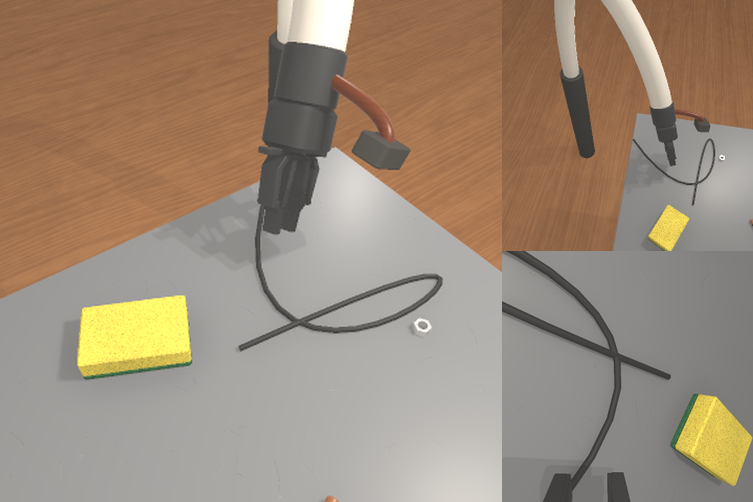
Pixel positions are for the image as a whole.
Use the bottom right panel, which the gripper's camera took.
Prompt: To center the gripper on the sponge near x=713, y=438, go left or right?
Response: right

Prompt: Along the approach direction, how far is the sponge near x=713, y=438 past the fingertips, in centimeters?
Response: 9 cm

